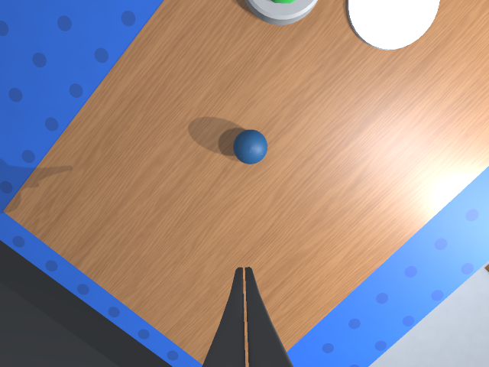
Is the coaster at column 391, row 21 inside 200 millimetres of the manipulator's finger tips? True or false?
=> false
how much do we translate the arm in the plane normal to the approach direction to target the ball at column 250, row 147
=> Needs 11 millimetres right and 2 millimetres up to point at the ball at column 250, row 147.
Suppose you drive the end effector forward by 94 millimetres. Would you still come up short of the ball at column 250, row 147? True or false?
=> true
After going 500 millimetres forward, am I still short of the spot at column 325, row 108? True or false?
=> false
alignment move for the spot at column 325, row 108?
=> 102 millimetres right and 38 millimetres up, then it's aligned.
